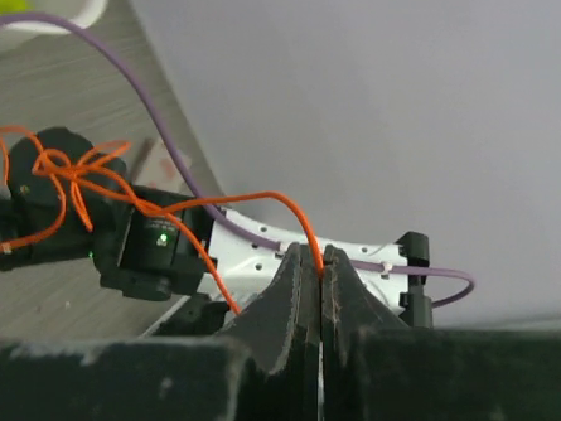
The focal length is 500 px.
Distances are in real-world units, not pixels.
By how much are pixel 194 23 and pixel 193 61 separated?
0.213 feet

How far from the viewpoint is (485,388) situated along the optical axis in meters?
0.03

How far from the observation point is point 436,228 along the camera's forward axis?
821 millimetres

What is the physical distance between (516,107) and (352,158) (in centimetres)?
27.2

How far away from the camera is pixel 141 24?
845mm

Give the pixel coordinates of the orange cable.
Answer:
[267, 194]

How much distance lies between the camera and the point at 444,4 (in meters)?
0.66

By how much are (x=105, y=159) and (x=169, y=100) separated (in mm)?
547

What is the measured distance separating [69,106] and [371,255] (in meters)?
0.48

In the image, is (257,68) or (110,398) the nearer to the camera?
(110,398)

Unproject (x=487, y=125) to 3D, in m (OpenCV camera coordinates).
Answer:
(0.307, -0.126, 0.705)

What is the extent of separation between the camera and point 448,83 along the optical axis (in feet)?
2.31

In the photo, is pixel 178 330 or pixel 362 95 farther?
pixel 362 95

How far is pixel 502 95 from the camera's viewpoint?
2.220 feet

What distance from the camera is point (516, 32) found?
2.073 ft

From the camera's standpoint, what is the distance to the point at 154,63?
0.85 m

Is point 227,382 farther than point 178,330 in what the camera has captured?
No

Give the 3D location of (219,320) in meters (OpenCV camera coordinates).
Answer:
(-0.077, 0.143, 0.658)
